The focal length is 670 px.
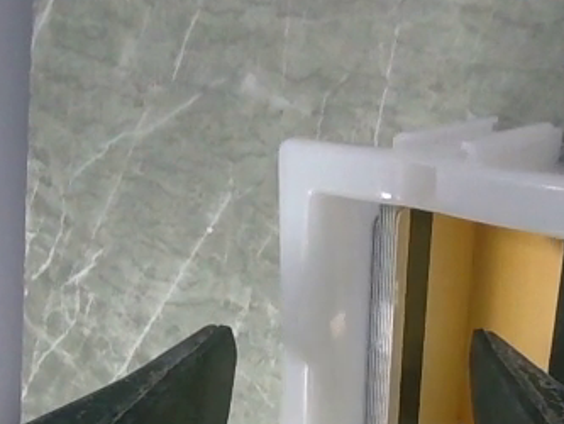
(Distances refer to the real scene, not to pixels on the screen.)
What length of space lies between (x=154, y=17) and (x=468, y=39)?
0.444 feet

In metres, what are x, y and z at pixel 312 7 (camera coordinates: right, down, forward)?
(0.011, -0.068, 0.229)

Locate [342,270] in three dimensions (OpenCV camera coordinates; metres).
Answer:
(0.014, 0.014, 0.154)

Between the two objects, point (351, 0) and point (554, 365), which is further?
point (351, 0)

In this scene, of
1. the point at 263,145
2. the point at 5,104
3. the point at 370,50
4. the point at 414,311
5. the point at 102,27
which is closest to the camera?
the point at 414,311

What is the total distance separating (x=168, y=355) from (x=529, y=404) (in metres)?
0.065

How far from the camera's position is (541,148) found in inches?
6.71

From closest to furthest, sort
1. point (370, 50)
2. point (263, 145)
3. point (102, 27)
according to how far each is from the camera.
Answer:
point (370, 50) < point (263, 145) < point (102, 27)

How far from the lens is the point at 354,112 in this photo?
0.225 m

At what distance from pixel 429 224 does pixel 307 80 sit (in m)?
0.087

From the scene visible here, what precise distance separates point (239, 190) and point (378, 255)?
11.6 centimetres

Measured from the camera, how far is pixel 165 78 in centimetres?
28.1

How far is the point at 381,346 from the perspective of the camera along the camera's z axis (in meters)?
0.166

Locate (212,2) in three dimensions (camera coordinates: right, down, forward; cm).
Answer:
(-2.5, -7.7, 25.7)

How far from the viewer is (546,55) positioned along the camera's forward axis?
0.593 feet

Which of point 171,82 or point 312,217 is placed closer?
point 312,217

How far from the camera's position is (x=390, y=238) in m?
0.158

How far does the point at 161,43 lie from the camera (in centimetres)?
27.8

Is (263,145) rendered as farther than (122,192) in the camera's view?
No

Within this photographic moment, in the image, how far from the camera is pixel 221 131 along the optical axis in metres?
0.267

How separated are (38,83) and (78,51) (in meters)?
0.037

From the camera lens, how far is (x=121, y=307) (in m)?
0.333

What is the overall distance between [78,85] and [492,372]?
253mm
